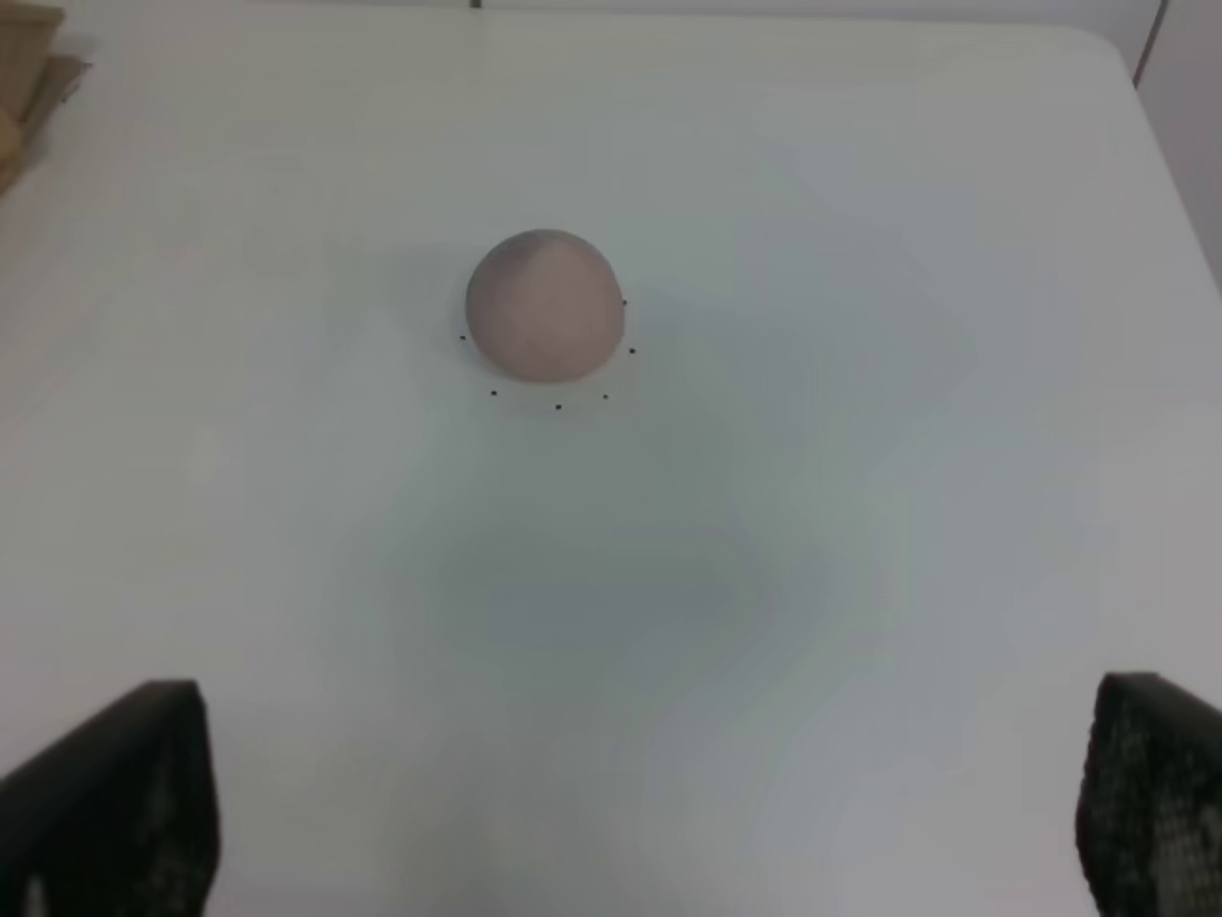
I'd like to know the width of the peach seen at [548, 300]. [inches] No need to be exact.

Around 3 inches, I'd say.

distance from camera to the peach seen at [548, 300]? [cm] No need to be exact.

The camera is 47 centimeters from the peach seen at [548, 300].

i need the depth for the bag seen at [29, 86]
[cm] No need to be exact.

It's roughly 56 centimeters from the lens.

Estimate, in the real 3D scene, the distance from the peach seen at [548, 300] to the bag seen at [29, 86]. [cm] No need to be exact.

~29 centimeters

